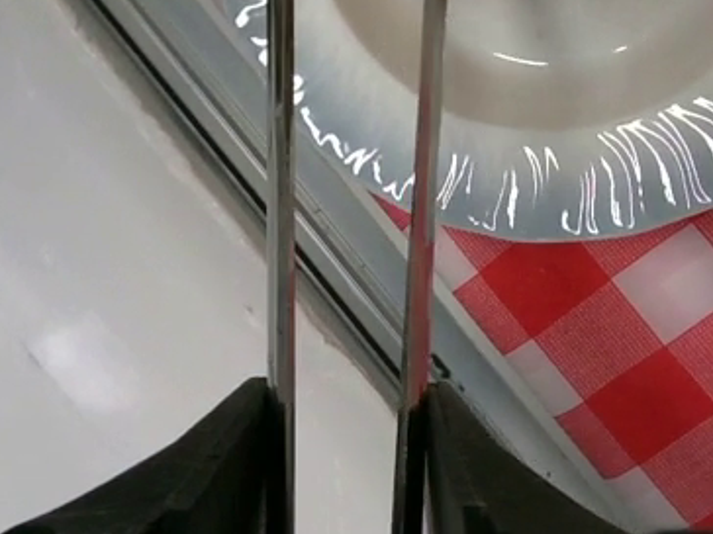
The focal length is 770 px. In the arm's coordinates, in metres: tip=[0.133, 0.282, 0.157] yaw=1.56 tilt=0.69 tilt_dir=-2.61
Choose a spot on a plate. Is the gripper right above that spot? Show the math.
Plate: pixel (623, 96)
Where the gripper would land: (512, 254)
Offset right in the picture ~ 0.033 m
Offset up in the picture ~ 0.052 m
Picture right, in the arm's axes = (cos(yaw), sin(yaw)) = (cos(1.56), sin(1.56)) = (0.011, 1.000)
Picture up, in the arm's axes = (-sin(yaw), cos(yaw)) = (-1.000, 0.011)
Move = offset right * picture right + offset up * picture up = 0.033 * (0.011, 1.000) + 0.052 * (-1.000, 0.011) = (-0.052, 0.034) m
Goal = tip + move = (0.133, 0.282) + (-0.052, 0.034) = (0.081, 0.316) m
Distance to move = sqrt((-0.052)**2 + 0.034**2) = 0.062 m
Lined up (within 0.02 m)? 0.062 >= 0.02, so no
